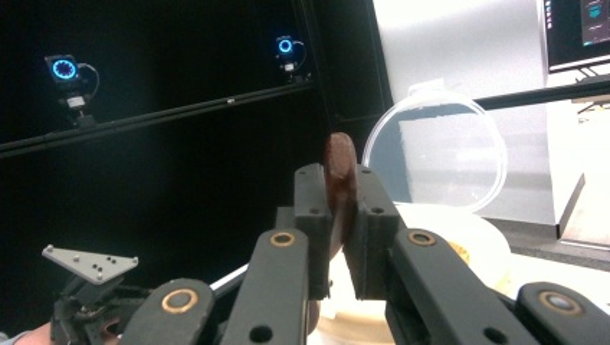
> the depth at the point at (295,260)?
6.4 cm
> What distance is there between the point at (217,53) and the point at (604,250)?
196.7 cm
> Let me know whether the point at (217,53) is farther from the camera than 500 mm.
Yes
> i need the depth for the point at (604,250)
145.9 cm
